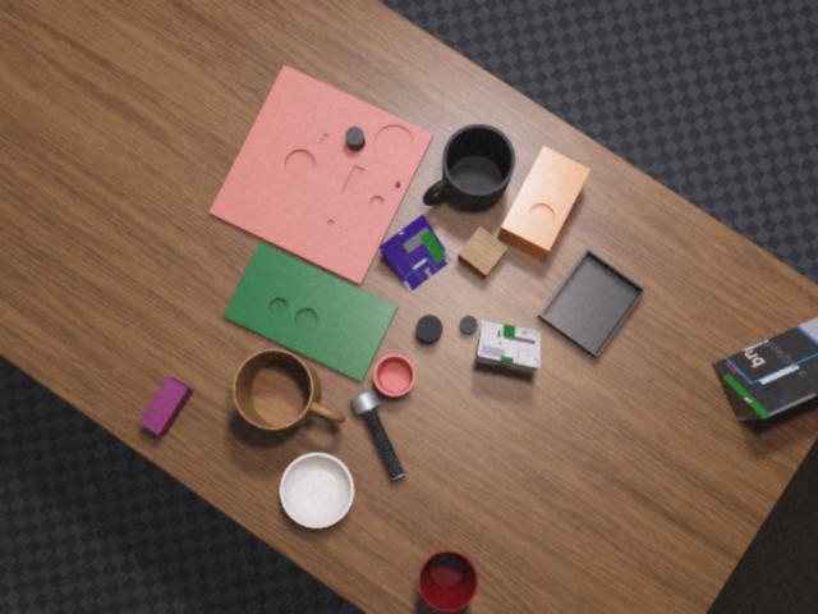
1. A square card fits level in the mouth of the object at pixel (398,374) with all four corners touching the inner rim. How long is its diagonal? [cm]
4.1
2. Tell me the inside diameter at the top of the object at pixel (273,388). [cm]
8.0
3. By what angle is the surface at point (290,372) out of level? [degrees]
0
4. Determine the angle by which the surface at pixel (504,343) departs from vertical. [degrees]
30
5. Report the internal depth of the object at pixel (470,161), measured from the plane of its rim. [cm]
10.0
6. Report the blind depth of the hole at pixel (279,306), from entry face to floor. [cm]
0.8
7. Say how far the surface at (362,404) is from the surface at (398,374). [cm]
6.0
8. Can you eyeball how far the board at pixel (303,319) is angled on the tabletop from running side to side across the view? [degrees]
25
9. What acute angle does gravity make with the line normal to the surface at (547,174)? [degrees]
0
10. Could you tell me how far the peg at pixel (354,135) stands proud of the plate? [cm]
3.0
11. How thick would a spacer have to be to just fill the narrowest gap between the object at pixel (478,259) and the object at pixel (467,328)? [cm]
4.6
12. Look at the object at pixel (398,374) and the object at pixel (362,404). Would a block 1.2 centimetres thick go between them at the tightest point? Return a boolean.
false
